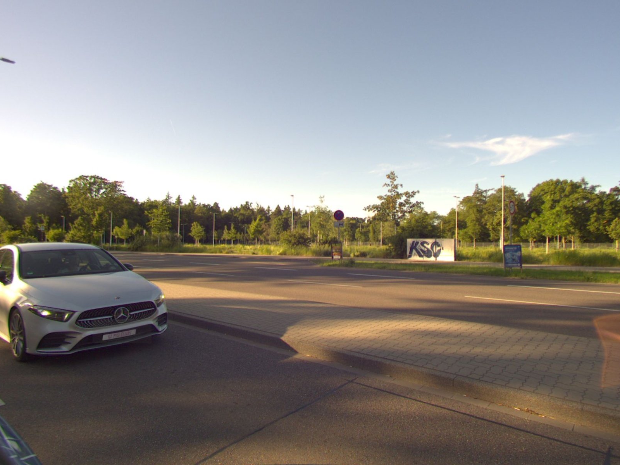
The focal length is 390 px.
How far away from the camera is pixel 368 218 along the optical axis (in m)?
29.2

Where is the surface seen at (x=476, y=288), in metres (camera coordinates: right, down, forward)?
(4.92, 1.59, 11.51)

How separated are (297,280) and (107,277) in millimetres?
8149

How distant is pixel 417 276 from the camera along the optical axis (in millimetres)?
15285

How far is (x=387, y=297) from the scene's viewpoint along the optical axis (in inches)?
365

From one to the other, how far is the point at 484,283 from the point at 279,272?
8252mm

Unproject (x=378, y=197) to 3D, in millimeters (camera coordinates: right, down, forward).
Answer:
(5430, -2700, 30620)

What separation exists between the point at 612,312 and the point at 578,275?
8.44 metres

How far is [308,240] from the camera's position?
3464 centimetres

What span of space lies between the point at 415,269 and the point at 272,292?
9937mm

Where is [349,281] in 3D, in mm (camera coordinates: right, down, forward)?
(1338, 1627, 13089)

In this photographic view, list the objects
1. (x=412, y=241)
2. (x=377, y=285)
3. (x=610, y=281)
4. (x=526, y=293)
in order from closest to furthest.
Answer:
(x=526, y=293) → (x=377, y=285) → (x=610, y=281) → (x=412, y=241)

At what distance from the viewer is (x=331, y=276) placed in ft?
50.8

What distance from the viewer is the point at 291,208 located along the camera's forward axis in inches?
2327

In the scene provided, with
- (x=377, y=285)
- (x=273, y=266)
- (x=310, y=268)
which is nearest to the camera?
(x=377, y=285)

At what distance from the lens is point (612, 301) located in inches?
345

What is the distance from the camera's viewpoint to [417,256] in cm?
2608

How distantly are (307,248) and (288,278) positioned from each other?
19454 millimetres

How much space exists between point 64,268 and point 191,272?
1045cm

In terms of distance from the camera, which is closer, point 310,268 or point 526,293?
point 526,293

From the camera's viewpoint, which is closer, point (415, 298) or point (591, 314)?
point (591, 314)

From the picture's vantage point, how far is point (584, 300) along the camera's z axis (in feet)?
29.2

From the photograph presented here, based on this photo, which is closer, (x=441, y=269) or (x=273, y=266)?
(x=441, y=269)
